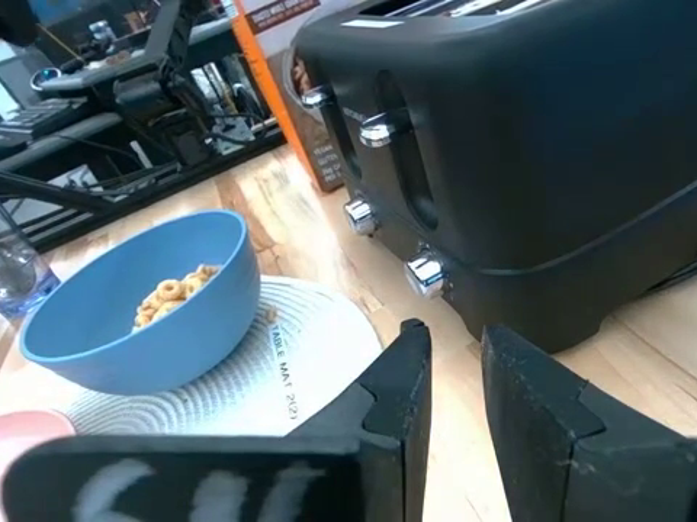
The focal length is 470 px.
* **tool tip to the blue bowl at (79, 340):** 316 mm
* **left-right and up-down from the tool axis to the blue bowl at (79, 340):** left: 235 mm and down: 105 mm
